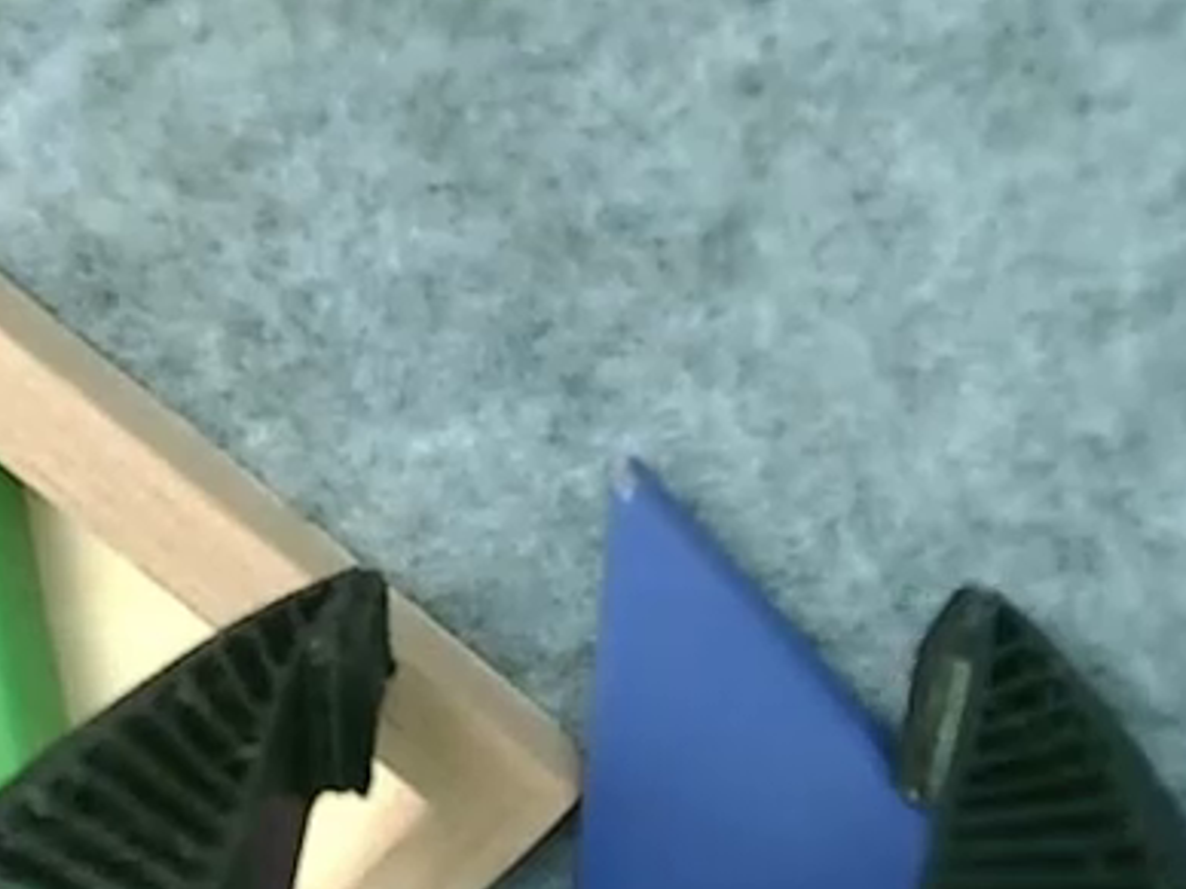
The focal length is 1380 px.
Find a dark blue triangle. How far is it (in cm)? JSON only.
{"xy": [750, 856], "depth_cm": 11.7}
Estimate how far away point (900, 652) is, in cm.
11.5
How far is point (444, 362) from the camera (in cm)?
11.2
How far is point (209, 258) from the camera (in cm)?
11.1
